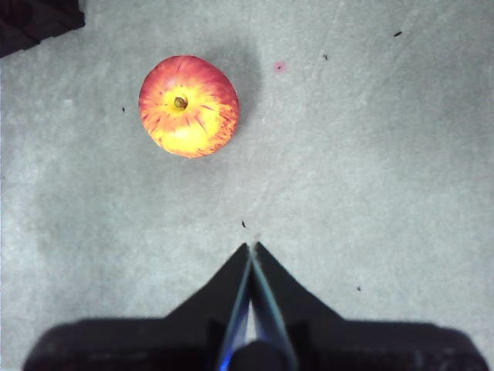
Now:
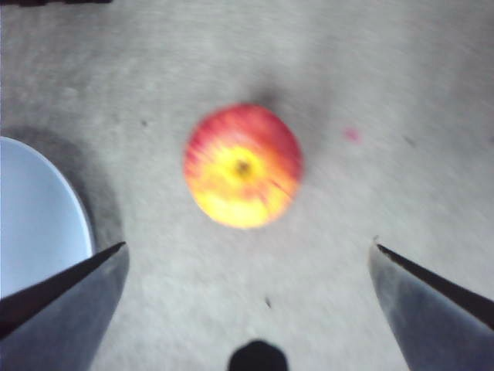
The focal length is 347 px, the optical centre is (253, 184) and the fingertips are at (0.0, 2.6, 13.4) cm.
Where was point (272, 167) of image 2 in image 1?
[202, 95]
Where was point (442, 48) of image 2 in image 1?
out of view
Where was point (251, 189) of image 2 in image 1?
[189, 117]
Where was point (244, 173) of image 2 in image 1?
[183, 106]
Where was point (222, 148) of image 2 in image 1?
[161, 90]
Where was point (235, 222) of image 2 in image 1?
[185, 148]
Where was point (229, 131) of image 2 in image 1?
[164, 77]
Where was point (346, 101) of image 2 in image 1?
[270, 41]
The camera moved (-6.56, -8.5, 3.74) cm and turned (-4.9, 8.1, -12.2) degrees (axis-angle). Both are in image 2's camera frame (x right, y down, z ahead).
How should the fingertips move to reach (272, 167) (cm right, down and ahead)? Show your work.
Match in image 1: (202, 95)
Lens distortion: small
Corrected for the turn = (202, 95) rotated by (4.9, -8.1, 12.2) degrees = (173, 45)
Disparity in y = 45 − 167 = -122 px
Pixels from centre = 45 − 184 = -139 px
Depth = (focal length × move down − pixels from centre × move ahead) ÷ disparity = (347 × (-8.5) − (-139) × 3.74) ÷ (-122) = (-2949.5 − (-519.86)) ÷ (-122) = -2429.64 ÷ (-122) = 19.9 cm
Right of the camera = (x − centre x) × depth ÷ focal length = (272 − 253) × 19.9 ÷ 347 = 1.1 cm
Down from the camera = (y − centre y) × depth ÷ focal length = (167 − 184) × 19.9 ÷ 347 = -1.0 cm
From the fingertips = (right, down, depth) − fingertips = (1.1, -1.0, 19.9) − (0.0, 2.6, 13.4) = (1.1, -3.6, 6.5) cm
Is that point where the fingertips would close? no
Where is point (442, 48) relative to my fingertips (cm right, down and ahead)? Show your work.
Match in image 1: out of view, so can't triangulate
Depth by eye ≈ 23.2 cm
Right of the camera = (x − centre x) × depth ÷ focal length = (442 − 253) × 23.2 ÷ 347 = 12.6 cm
Down from the camera = (y − centre y) × depth ÷ focal length = (48 − 184) × 23.2 ÷ 347 = -9.1 cm
From the fingertips = (right, down, depth) − fingertips = (12.6, -9.1, 23.2) − (0.0, 2.6, 13.4) = (12.6, -11.7, 9.8) cm
Is that point where the fingertips would close? no
